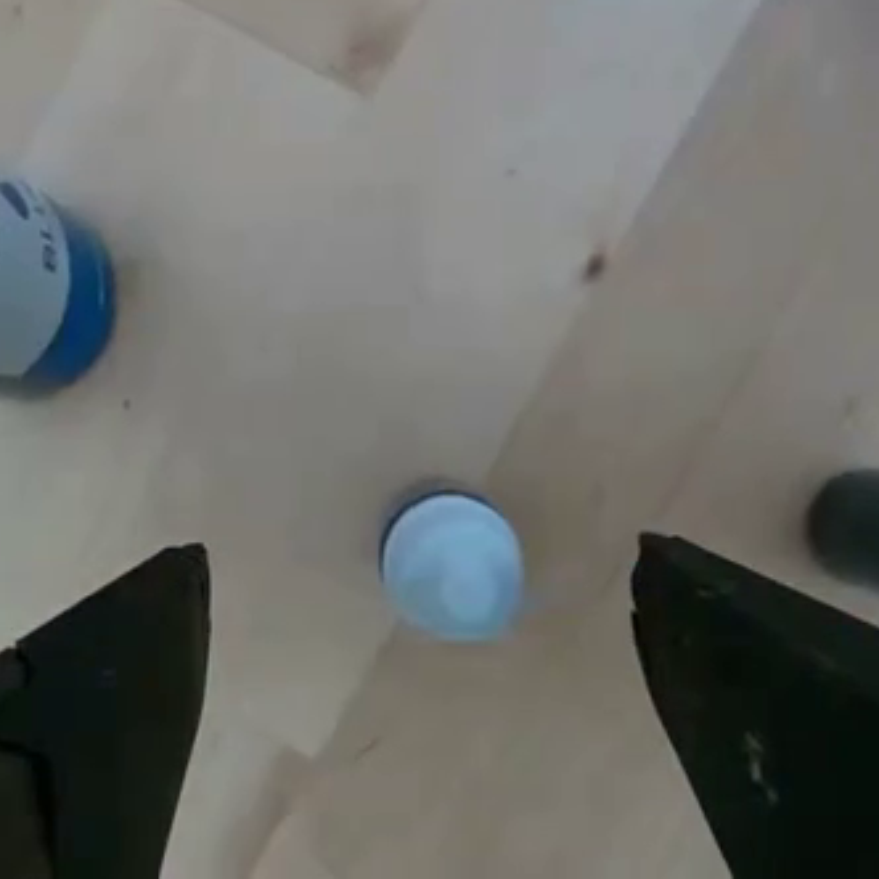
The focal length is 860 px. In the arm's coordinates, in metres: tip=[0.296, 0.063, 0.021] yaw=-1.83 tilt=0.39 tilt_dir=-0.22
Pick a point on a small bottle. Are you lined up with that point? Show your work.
Small bottle: pixel (448, 546)
Spot straight below the gripper: (409, 552)
Offset right in the picture ≈ 0.005 m
Offset up in the picture ≈ 0.000 m
Picture right, in the arm's axes = (cos(yaw), sin(yaw)) = (cos(-1.83), sin(-1.83)) = (-0.256, -0.967)
Picture up, in the arm's axes = (-sin(yaw), cos(yaw)) = (0.967, -0.256)
Move = offset right × picture right + offset up × picture up = 0.005 × (-0.256, -0.967) + 0.000 × (0.967, -0.256) = (-0.001, -0.005) m
Goal = tip + move = (0.296, 0.063) + (-0.001, -0.005) = (0.295, 0.058) m
Length of the move = √((-0.001)² + (-0.005)²) = 0.005 m
Lined up (within 0.02 m)? 0.005 < 0.02, so yes
